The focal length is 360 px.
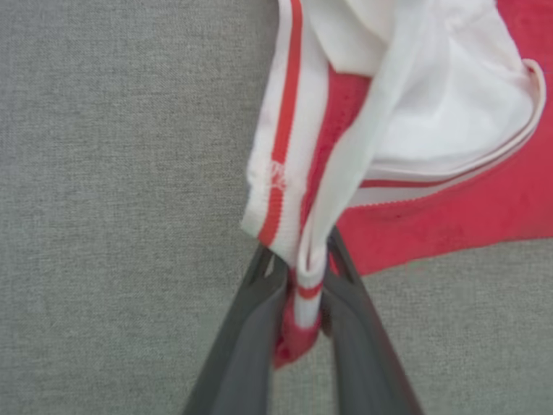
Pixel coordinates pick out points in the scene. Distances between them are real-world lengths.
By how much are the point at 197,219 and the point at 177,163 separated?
0.027 metres

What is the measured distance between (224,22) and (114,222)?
10.7 cm

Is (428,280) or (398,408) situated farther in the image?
(428,280)

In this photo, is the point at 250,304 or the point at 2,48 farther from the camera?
the point at 2,48

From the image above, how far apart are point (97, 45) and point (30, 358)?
14.2 cm

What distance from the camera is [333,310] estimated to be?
7.4 centimetres

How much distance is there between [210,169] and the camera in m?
0.160

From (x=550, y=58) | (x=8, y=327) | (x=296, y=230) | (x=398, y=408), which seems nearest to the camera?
(x=398, y=408)

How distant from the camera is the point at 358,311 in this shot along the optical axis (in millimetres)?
72

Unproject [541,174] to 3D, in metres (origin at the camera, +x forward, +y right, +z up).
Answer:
(0.169, 0.132, 0.016)

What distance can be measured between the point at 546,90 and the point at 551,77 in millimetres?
10

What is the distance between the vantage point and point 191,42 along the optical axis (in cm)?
16.7

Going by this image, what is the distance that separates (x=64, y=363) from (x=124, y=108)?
114 millimetres

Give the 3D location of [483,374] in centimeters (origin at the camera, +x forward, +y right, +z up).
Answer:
(16.5, 10.0, -8.1)

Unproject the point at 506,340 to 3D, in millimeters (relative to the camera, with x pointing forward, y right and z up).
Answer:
(166, 112, -65)

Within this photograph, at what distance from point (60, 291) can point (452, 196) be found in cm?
17.9

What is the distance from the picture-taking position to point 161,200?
157 millimetres

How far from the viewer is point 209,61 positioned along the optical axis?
0.166 metres

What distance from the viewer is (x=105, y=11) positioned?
16.8cm

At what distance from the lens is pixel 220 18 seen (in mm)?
170

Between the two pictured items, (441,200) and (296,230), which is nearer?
(296,230)

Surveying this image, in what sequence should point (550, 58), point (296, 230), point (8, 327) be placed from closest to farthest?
point (296, 230) < point (8, 327) < point (550, 58)

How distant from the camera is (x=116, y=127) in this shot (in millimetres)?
160
